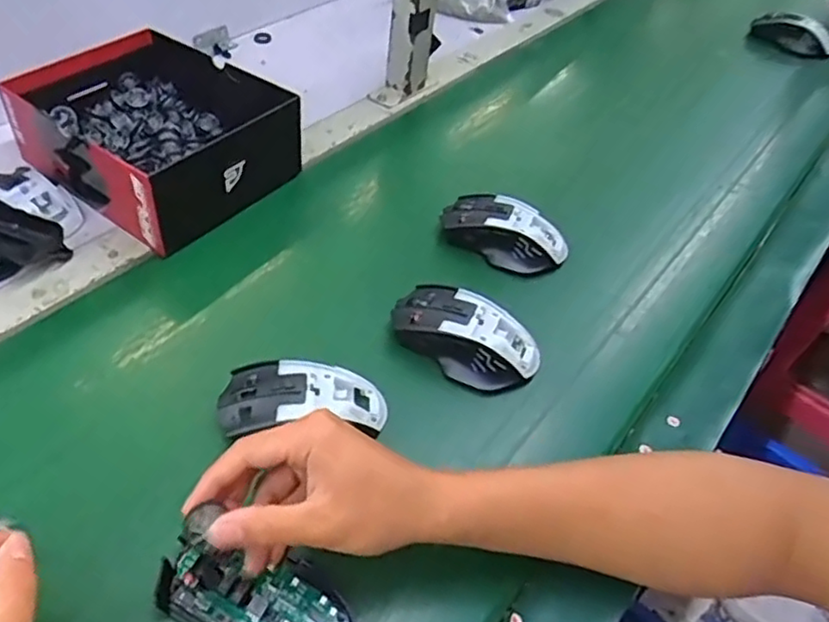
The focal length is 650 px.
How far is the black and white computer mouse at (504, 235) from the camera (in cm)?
60.3
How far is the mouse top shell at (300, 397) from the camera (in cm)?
45.7
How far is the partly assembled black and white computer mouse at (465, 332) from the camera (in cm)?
50.9
